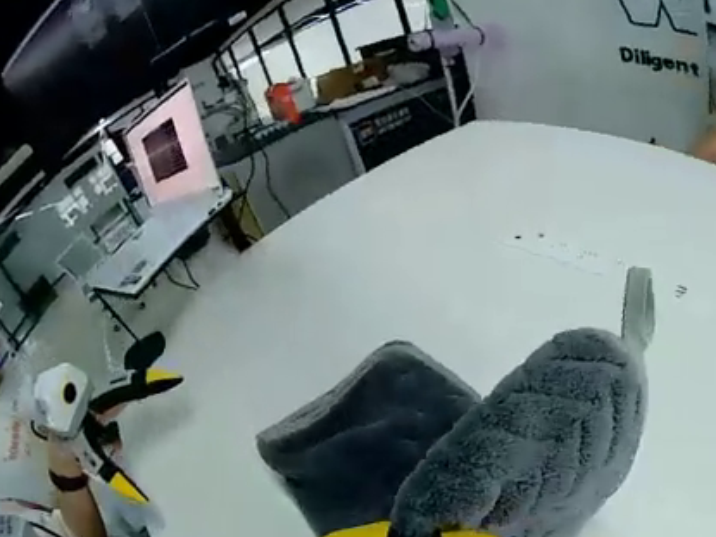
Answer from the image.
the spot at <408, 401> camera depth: 23.1 centimeters
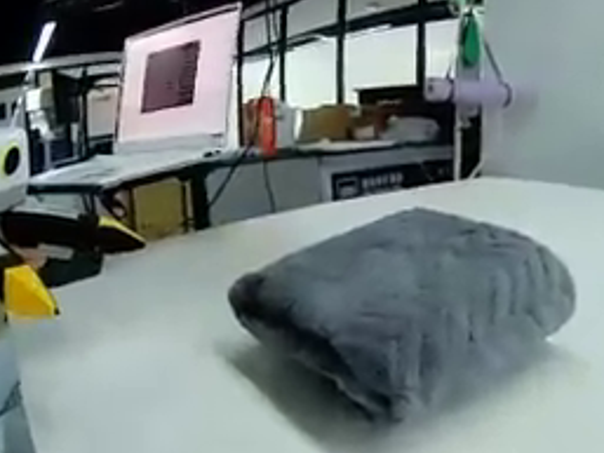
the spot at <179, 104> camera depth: 88.6 centimeters
